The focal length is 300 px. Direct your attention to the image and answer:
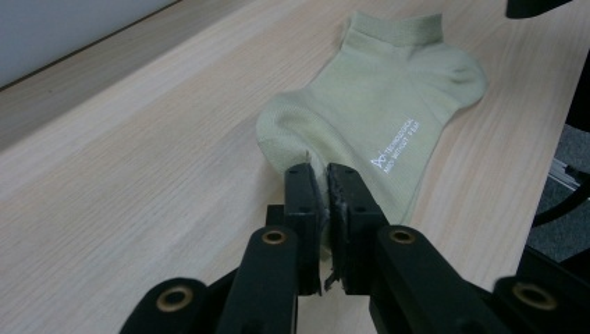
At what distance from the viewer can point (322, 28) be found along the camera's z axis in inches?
8.18

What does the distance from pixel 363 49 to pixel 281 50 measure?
54 millimetres

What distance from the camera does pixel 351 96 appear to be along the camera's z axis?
17.6cm

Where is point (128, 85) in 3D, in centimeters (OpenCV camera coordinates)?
(-8.8, -4.3, 15.9)

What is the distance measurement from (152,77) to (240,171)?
76mm

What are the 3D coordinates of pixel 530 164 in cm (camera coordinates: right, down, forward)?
(13.6, -0.1, 17.3)

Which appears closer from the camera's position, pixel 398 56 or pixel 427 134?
pixel 427 134

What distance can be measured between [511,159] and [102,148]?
0.713 ft

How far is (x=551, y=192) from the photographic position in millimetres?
964

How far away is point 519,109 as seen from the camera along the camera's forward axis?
19.6 centimetres

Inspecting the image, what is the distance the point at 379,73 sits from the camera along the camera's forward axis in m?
0.19

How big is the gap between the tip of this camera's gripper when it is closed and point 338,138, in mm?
34

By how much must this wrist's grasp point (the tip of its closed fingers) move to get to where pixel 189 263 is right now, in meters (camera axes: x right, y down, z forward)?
(-0.052, 0.031, 0.007)

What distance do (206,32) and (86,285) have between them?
15.1 cm

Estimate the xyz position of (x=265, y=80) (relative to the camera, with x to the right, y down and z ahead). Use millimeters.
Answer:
(-18, -51, 176)

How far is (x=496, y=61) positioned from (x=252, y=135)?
18.9cm

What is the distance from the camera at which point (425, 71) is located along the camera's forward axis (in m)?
0.19

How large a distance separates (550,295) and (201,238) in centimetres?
11.2

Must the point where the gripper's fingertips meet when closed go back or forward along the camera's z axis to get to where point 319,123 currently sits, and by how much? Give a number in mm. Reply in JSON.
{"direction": "forward", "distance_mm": 22}

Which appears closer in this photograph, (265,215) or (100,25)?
(265,215)

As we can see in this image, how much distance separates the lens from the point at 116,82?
15.9 centimetres

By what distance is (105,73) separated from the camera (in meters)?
0.16

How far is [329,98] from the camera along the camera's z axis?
0.17 meters

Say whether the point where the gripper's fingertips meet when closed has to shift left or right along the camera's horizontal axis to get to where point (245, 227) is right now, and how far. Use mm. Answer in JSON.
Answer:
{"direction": "left", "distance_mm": 31}

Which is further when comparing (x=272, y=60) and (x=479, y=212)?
(x=272, y=60)

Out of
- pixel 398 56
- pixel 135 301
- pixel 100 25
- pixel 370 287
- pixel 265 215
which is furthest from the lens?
pixel 398 56

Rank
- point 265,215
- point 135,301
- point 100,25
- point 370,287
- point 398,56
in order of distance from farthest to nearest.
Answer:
point 398,56 > point 100,25 > point 265,215 > point 135,301 > point 370,287
